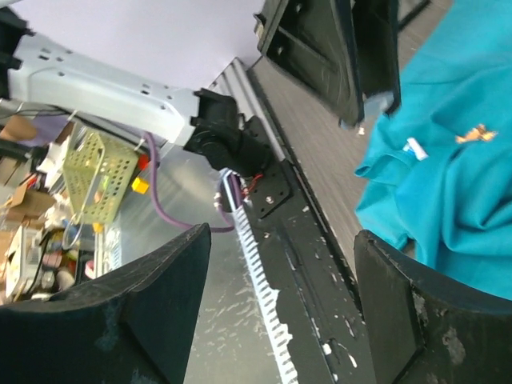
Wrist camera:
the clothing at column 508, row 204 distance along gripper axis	98 mm
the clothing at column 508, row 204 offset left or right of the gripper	192 mm to the right
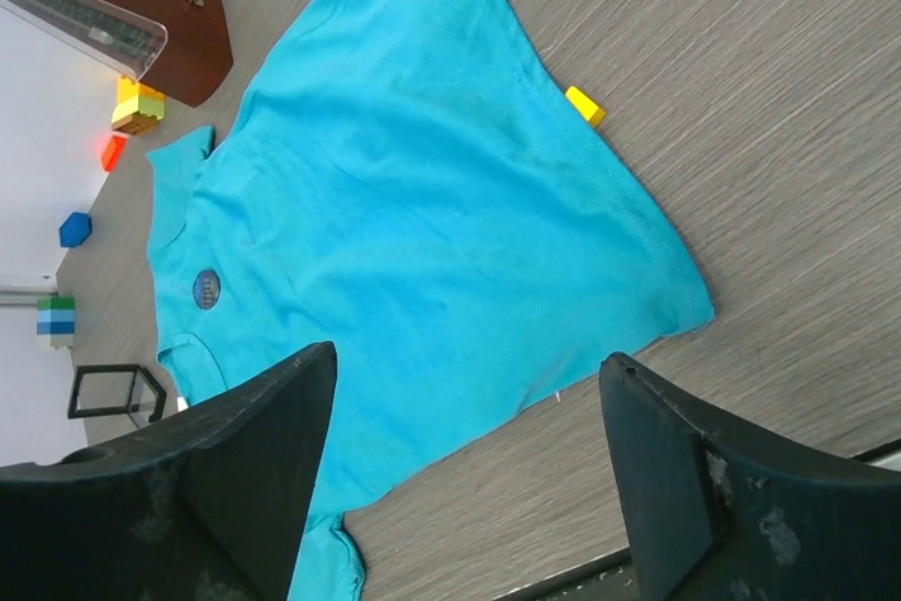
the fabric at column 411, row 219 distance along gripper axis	229 mm
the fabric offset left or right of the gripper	47 mm to the left
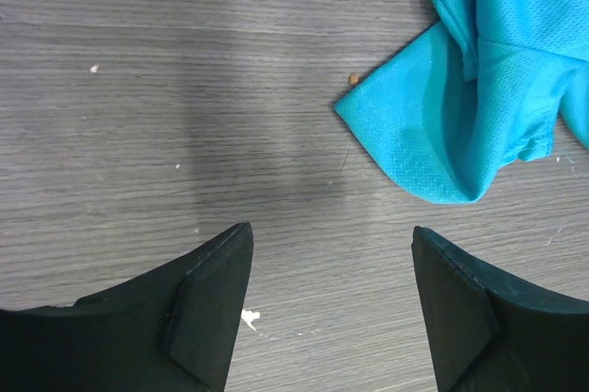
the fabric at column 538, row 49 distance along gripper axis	53 mm
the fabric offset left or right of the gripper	83 mm to the right
